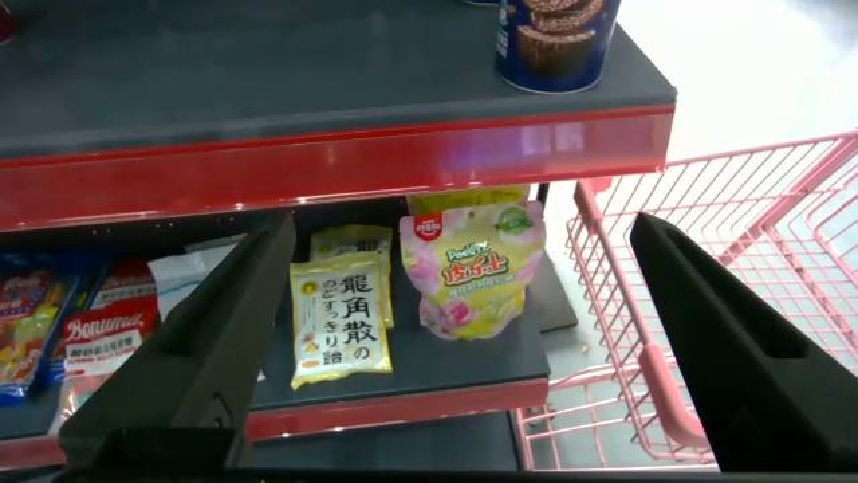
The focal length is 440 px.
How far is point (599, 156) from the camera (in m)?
0.27
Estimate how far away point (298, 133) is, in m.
0.24
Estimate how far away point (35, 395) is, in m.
0.56
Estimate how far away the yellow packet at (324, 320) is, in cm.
60.5
